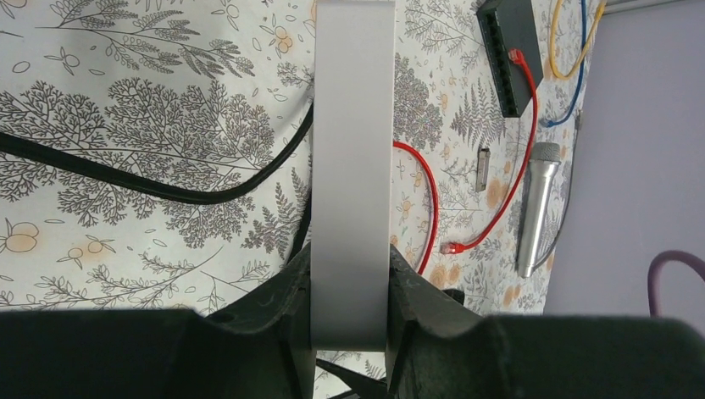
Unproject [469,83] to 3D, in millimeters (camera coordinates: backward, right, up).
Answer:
(-450, 144, 144)

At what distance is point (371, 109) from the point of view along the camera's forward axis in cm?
10.2

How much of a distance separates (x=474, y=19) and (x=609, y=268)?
2.063 feet

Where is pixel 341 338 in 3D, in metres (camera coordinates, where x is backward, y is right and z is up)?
(-0.105, -0.003, -0.040)

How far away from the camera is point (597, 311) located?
0.77 metres

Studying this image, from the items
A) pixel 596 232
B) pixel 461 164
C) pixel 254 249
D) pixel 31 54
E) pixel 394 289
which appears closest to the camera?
pixel 394 289

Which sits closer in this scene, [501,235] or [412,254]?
[412,254]

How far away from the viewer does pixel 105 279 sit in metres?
0.20

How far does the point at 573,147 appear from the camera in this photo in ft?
2.61

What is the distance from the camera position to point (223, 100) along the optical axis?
0.24 m

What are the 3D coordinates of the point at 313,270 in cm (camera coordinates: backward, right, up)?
(-10.3, -1.1, -2.0)

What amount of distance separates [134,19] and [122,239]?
4.80 inches

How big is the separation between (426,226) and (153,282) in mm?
293

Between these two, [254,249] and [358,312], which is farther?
[254,249]

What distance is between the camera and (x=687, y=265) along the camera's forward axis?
67.7cm

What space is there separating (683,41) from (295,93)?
2.808 feet

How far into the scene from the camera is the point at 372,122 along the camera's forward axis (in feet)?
0.33

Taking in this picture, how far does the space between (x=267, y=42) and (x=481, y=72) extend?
31.6cm

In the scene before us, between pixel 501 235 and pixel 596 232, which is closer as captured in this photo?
pixel 501 235

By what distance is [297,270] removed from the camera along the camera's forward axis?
0.11 metres

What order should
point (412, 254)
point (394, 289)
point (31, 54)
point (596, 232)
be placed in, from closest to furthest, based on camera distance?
point (394, 289) < point (31, 54) < point (412, 254) < point (596, 232)

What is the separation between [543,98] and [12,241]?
70.2 centimetres

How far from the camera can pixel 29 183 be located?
0.18m
